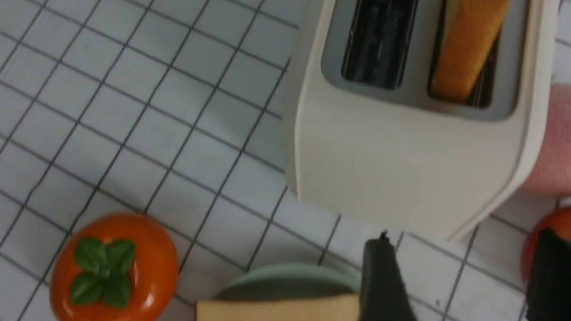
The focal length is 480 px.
Find a slice. Give the pixel, then the depth in millimeters.

(x=278, y=320), 329 millimetres

is the surface at (x=17, y=256) more distant from the lens than the surface at (x=32, y=8)

no

